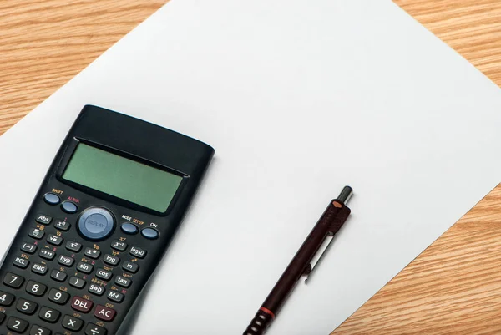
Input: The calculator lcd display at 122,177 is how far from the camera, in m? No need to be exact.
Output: 0.55m
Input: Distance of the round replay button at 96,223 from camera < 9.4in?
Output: no
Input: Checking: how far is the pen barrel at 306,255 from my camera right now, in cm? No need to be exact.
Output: 54cm
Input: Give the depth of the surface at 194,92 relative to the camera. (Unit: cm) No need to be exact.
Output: 59cm
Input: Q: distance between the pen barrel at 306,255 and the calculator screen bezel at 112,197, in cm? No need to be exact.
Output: 12cm
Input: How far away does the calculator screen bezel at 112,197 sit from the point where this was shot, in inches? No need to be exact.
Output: 21in
